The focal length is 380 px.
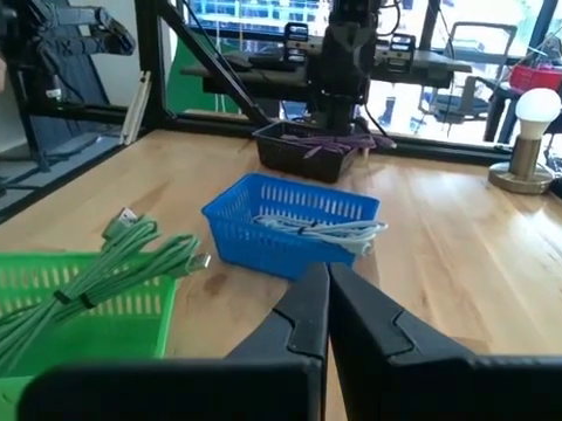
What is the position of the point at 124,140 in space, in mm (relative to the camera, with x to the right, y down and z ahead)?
(-277, -124, 682)

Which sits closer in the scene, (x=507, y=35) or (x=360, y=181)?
(x=360, y=181)

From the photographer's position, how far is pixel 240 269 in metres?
0.376

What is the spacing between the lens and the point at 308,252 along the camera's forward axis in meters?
0.333

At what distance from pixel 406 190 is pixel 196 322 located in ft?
1.316

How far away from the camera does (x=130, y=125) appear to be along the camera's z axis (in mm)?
695

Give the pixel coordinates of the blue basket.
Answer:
(290, 226)

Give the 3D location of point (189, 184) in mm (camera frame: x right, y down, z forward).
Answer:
(-131, -38, 547)

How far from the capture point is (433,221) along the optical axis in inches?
19.45

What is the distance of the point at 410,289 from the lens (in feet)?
1.197

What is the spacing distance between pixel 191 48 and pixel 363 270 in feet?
1.770

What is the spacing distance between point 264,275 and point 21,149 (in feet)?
11.684

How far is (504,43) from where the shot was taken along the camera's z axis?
285.1cm

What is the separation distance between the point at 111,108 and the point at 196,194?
0.438 metres

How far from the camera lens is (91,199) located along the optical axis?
0.487 metres

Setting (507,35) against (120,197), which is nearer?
(120,197)

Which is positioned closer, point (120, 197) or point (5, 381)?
point (5, 381)

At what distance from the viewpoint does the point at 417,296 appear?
1.169ft
